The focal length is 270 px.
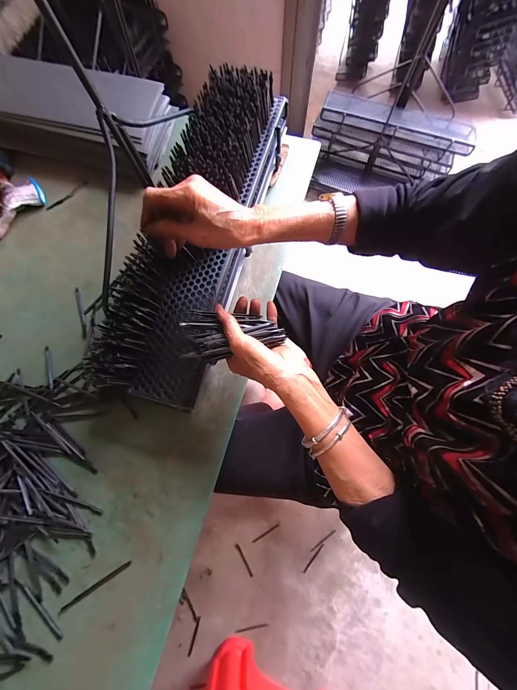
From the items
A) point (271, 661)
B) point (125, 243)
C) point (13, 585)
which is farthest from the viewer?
point (271, 661)

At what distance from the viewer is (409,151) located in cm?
119.1

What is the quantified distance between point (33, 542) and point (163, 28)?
1.63m

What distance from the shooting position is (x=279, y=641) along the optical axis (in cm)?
81.2

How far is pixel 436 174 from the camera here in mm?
1242

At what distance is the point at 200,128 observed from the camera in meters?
0.44

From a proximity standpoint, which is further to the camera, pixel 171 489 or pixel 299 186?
pixel 299 186

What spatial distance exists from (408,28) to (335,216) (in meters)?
2.01

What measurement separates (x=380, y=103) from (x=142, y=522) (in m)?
1.68

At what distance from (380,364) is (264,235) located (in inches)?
9.33

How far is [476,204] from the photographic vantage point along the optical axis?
0.770ft

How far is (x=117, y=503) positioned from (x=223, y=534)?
62.9cm

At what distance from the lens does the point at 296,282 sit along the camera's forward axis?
57.5 centimetres

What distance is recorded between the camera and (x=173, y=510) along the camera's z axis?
402 mm

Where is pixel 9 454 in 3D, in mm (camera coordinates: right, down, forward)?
(-372, 164, 405)

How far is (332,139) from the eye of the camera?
124.7 centimetres

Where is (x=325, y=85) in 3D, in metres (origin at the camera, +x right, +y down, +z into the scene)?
(0.446, -1.707, 1.778)

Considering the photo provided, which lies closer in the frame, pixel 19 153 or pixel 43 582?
pixel 43 582

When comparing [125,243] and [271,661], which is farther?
[271,661]

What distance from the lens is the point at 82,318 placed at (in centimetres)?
49.1

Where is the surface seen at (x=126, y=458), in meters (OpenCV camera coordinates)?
(-0.207, 0.179, 0.425)

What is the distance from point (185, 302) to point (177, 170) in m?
0.21

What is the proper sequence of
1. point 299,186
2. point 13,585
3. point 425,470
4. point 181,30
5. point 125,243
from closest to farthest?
point 425,470, point 13,585, point 125,243, point 299,186, point 181,30
